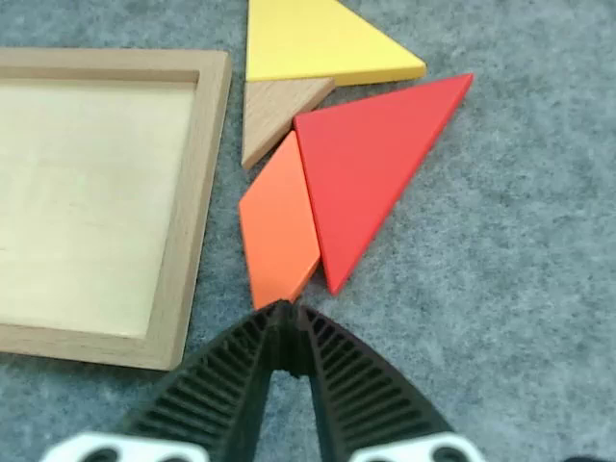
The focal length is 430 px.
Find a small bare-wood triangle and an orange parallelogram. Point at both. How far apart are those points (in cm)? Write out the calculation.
Small bare-wood triangle: at (270, 110), depth ≈ 16.2 cm
Orange parallelogram: at (280, 226), depth ≈ 14.7 cm
Offset across the image ≈ 4.4 cm
Depth offset = 16.2 − 14.7 = 1.5 cm
Distance = √(offset across the image² + depth offset²) = √(4.4² + 1.5²) = 4.6 cm
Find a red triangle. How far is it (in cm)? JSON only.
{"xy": [366, 164], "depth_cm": 15.0}
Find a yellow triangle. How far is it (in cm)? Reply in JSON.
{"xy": [318, 39], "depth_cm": 16.9}
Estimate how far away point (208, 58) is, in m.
0.170
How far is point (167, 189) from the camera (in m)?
0.158
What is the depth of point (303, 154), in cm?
15.3
